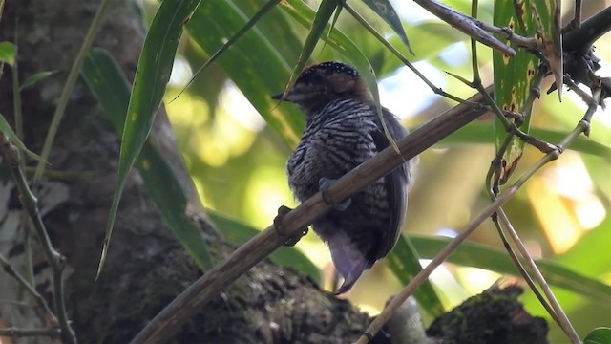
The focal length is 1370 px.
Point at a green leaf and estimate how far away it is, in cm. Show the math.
Pixel: (148, 158)
Edges: (91, 51), (207, 268)
Size in the image = sqrt((207 - 91)^2 + (268 - 51)^2) = 246 px
True size ≈ 8.2 cm
Distance = focal length * true size / size in the image = 1370 * 8.2 / 246 = 45.7 cm
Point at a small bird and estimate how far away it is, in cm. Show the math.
Pixel: (337, 156)
Edges: (324, 62), (368, 268)
Size in the image = sqrt((368 - 324)^2 + (268 - 62)^2) = 211 px
True size ≈ 8.4 cm
Distance = focal length * true size / size in the image = 1370 * 8.4 / 211 = 54.5 cm
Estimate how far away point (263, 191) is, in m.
0.76
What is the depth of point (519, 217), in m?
0.77
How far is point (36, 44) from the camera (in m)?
0.52
